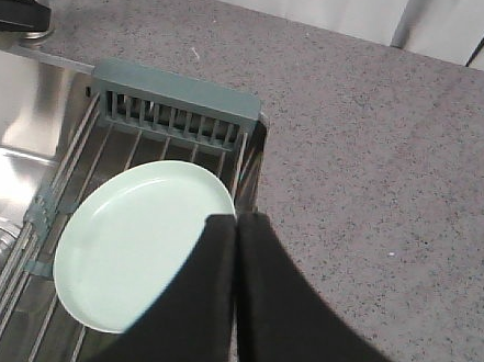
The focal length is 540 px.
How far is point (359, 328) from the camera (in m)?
0.474
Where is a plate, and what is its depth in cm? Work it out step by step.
Location: (128, 238)
Endpoints: (65, 310), (197, 165)
Apparent size = sqrt((197 - 65)^2 + (310 - 165)^2) = 196 px
Actual size ≈ 17.8 cm
Distance from the camera = focal length * actual size / apparent size = 540 * 17.8 / 196 = 49.0 cm
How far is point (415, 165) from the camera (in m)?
0.604
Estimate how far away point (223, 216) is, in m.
0.115
